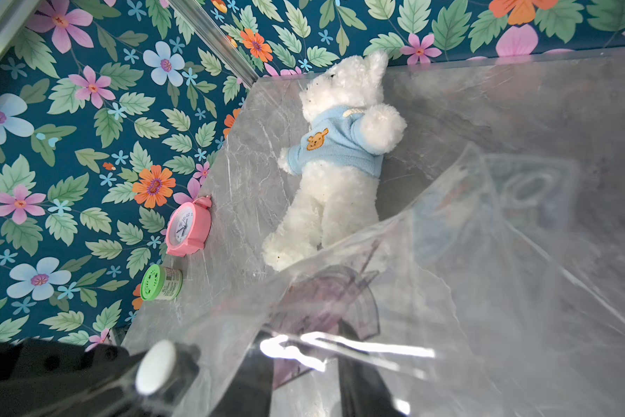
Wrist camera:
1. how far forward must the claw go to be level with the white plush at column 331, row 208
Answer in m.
0.19 m
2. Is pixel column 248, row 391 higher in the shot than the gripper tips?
no
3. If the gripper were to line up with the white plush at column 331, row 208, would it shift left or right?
right
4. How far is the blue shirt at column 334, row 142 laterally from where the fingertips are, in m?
0.04 m to the right
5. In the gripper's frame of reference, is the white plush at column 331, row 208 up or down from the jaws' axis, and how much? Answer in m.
0.05 m down
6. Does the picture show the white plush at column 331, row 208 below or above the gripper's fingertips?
above
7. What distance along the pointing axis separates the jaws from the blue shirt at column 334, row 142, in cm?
23 cm
